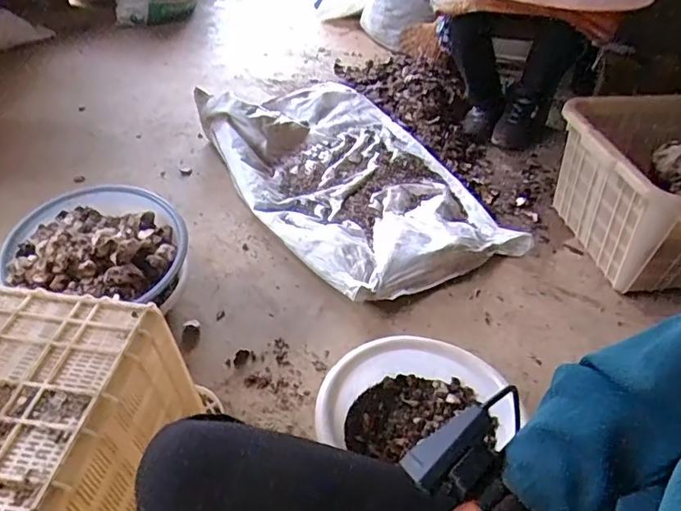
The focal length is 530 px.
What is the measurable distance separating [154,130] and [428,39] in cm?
107.0

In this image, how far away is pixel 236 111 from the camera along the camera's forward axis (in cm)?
154.9

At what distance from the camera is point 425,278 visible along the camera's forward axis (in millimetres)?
1149

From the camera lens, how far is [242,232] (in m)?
1.28

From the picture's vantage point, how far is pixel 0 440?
55.7 cm

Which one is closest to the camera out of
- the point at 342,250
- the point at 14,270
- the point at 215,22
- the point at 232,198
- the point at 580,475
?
the point at 580,475

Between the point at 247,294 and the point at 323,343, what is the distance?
0.22 m

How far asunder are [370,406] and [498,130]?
107.5 centimetres

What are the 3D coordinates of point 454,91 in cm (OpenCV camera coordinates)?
(39.4, -56.5, 183.1)

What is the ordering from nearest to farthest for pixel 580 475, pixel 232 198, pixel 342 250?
pixel 580 475, pixel 342 250, pixel 232 198

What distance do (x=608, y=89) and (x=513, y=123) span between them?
57.0 centimetres

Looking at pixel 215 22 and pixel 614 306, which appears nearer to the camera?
pixel 614 306

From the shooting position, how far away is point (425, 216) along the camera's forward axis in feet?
4.31

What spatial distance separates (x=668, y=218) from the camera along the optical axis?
3.327 feet

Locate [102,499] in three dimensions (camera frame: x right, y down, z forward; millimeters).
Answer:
(-260, 266, 579)

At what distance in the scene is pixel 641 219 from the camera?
106.0cm

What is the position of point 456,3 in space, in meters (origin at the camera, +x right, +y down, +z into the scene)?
(0.297, -0.647, 1.363)

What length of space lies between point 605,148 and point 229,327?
0.85 meters

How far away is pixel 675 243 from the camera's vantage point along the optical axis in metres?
1.06

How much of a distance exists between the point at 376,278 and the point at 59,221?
2.094 ft

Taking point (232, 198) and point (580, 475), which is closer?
point (580, 475)

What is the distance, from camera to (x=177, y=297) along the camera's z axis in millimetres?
1070

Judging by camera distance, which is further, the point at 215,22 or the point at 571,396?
the point at 215,22
